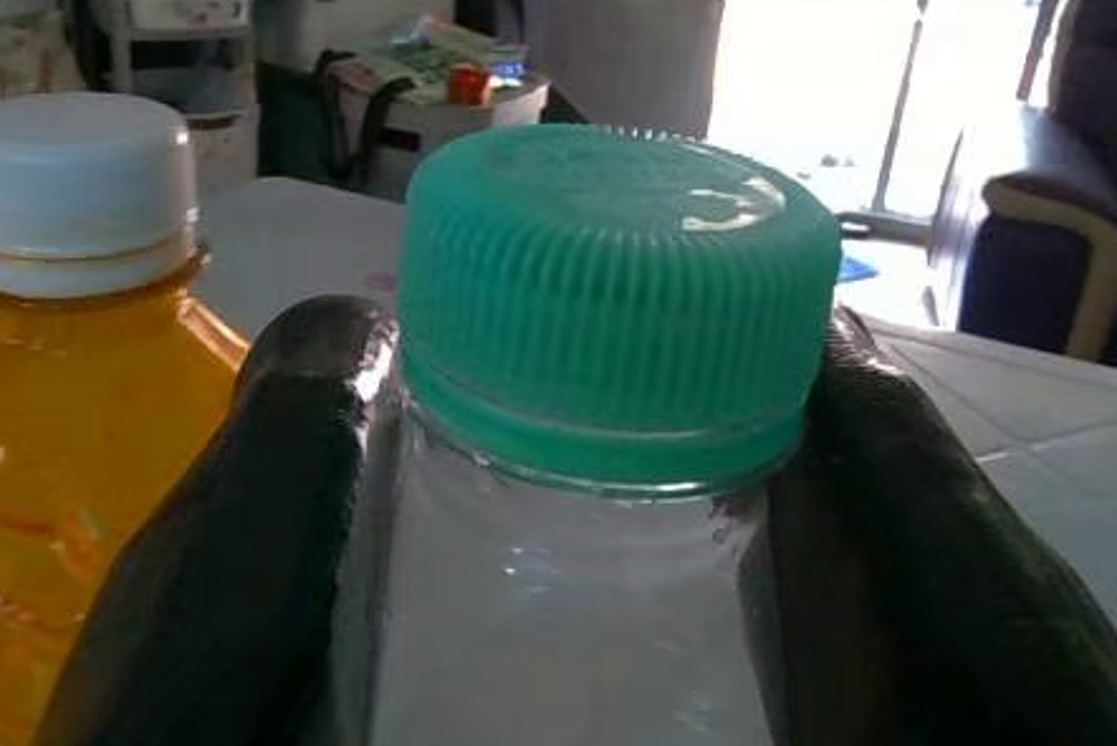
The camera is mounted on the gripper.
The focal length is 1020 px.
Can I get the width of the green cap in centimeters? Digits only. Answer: 2.9
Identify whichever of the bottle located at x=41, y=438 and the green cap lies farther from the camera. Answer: bottle
